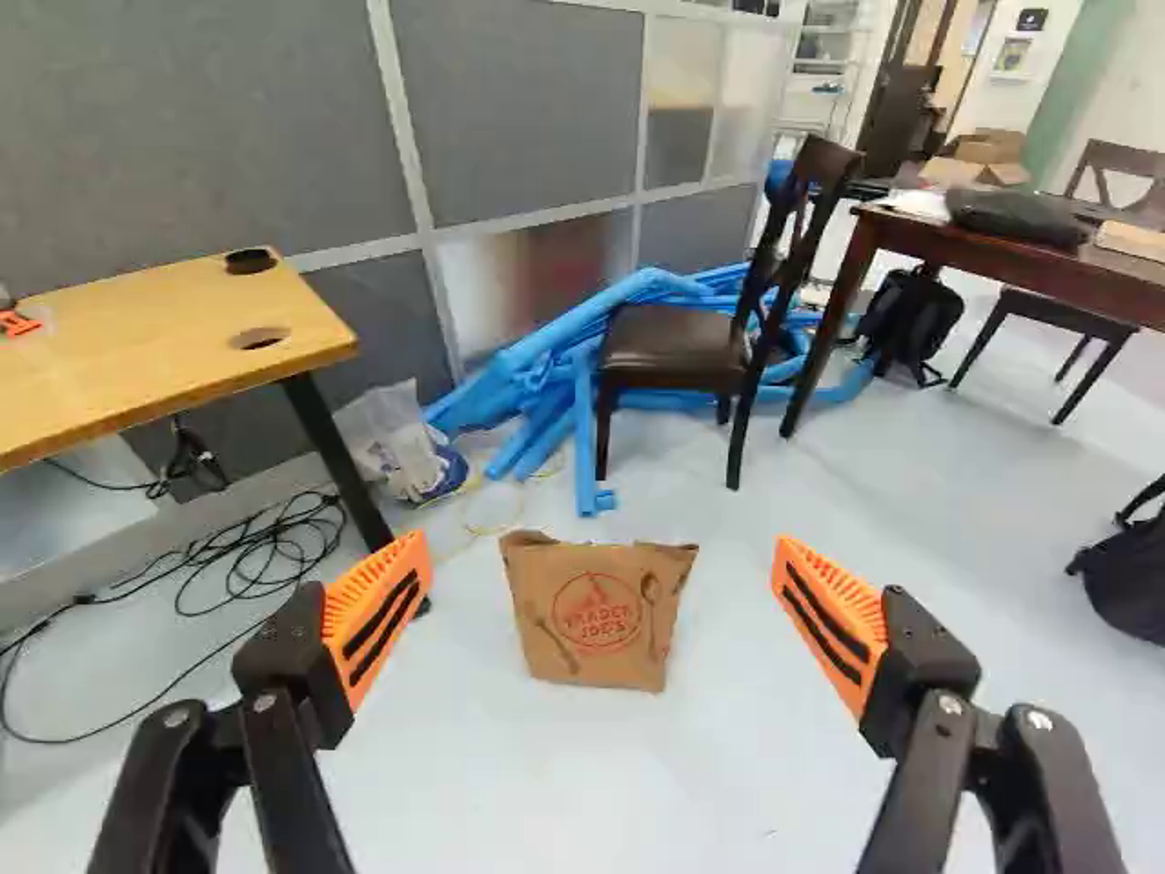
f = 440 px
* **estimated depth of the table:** 58.6 centimetres.
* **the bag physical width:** 33.0 centimetres.
